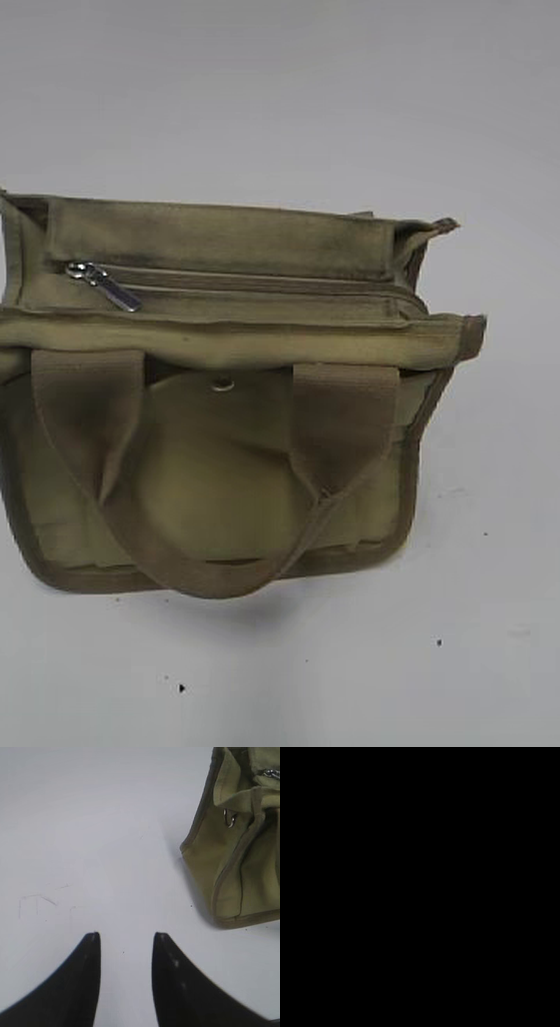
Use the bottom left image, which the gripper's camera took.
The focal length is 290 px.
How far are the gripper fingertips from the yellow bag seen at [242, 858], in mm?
245
